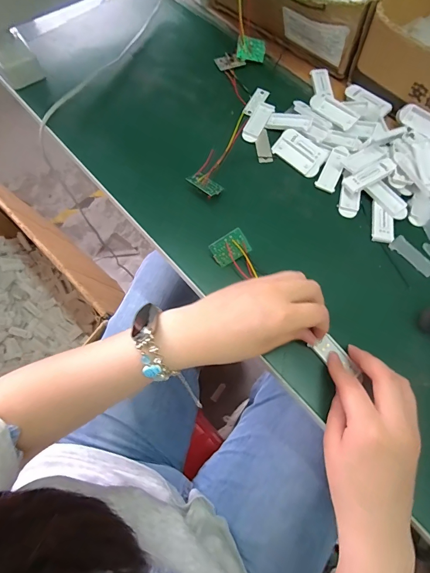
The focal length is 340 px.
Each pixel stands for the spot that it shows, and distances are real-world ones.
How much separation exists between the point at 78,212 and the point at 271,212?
109.2 cm

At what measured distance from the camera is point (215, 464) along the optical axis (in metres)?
0.459

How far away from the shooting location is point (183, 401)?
512 millimetres

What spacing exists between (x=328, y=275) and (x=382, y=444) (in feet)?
0.536

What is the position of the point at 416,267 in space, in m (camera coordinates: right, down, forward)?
(0.203, -0.019, 0.341)

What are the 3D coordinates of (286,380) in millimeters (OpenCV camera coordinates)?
(64, 84, 304)

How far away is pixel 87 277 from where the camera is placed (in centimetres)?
64.3

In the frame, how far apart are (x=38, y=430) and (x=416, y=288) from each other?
1.234ft

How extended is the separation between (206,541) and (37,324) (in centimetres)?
79.4

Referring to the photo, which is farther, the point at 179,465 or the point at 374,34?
the point at 179,465

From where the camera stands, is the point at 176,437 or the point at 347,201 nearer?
the point at 347,201

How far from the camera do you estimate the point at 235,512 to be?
393 millimetres

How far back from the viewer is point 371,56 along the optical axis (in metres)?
0.376

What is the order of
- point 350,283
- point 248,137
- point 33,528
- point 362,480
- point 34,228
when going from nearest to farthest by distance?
1. point 33,528
2. point 362,480
3. point 350,283
4. point 248,137
5. point 34,228

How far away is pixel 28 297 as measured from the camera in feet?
3.157

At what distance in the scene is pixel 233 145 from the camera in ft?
1.295

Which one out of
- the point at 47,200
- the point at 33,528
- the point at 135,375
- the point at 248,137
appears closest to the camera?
the point at 33,528

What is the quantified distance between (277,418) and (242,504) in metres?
0.105

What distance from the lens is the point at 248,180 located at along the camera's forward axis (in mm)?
376

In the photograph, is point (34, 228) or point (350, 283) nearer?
point (350, 283)

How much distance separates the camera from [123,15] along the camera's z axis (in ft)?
1.520

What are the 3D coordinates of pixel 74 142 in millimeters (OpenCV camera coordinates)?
(-165, -169, 397)

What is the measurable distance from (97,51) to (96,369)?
40.7cm
